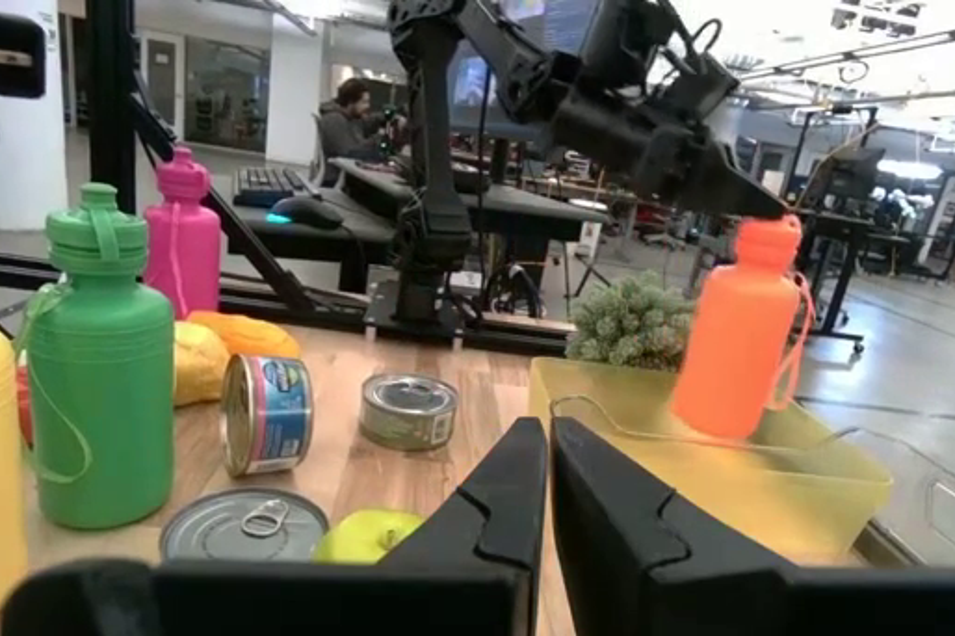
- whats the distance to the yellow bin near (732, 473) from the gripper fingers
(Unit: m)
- about 0.359 m
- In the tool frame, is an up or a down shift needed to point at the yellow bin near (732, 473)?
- down
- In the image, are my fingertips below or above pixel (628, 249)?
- below
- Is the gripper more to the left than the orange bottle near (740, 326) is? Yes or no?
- yes
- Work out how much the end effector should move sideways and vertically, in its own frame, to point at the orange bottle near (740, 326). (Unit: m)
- right: 0.189 m, then down: 0.105 m
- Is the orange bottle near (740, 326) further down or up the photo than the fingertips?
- up
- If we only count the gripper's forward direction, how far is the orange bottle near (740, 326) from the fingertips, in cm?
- about 36.0 cm
